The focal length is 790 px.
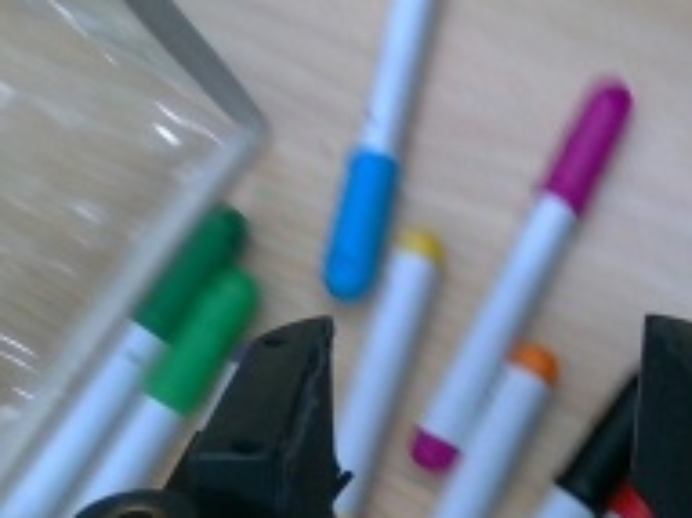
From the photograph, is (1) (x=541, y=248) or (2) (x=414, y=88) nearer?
(1) (x=541, y=248)

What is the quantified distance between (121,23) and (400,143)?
0.382ft

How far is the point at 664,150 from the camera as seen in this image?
253mm

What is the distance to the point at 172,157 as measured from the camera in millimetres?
283

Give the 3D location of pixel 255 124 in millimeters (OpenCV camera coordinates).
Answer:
(-30, -45, 276)

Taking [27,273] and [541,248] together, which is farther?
[27,273]

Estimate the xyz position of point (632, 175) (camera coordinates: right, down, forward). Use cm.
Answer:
(9.4, -2.7, 25.3)

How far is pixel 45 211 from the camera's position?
28.4 centimetres

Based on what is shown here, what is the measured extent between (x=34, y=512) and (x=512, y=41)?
216mm

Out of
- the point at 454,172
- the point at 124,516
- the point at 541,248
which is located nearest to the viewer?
the point at 124,516

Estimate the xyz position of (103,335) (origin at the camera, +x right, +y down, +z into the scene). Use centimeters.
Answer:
(-7.7, 2.5, 25.9)

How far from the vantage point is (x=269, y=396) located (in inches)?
3.24

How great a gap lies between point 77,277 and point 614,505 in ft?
0.615

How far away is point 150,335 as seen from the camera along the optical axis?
0.248 metres

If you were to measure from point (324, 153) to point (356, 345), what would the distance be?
0.068m

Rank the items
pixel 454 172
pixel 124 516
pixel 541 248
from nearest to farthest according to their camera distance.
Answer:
pixel 124 516, pixel 541 248, pixel 454 172

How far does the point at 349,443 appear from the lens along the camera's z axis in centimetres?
23.1

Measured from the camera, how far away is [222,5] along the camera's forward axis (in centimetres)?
30.0

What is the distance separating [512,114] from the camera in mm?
267

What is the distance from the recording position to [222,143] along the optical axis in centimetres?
28.0

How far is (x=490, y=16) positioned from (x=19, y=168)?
0.174 meters

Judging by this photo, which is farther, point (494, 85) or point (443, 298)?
point (494, 85)

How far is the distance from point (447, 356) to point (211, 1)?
158 mm
